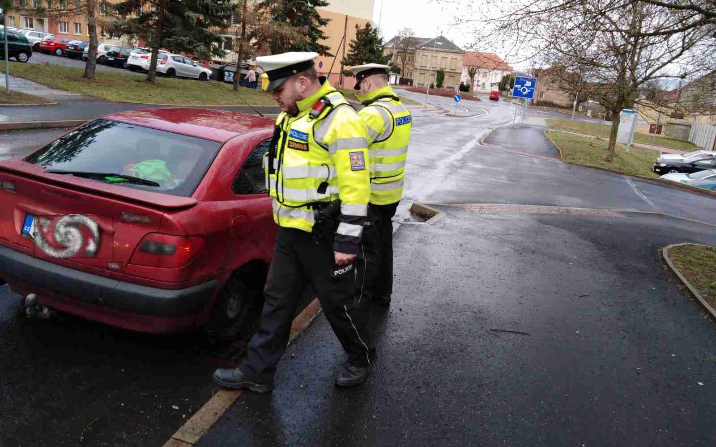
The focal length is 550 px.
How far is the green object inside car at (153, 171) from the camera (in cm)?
364.8
